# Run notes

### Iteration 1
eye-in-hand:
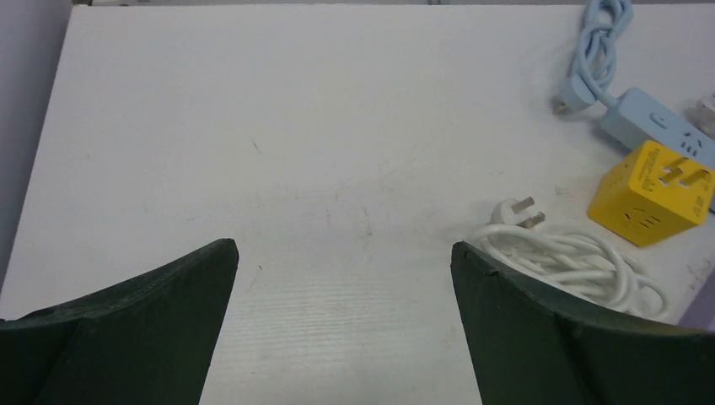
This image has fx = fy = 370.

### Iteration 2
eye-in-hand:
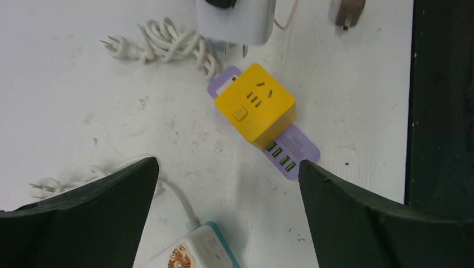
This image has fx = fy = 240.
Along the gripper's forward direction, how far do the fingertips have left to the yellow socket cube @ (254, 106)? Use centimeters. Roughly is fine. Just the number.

9

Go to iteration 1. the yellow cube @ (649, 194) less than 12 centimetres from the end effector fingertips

no

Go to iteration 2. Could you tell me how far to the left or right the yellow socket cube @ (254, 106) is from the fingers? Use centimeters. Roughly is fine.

2 right

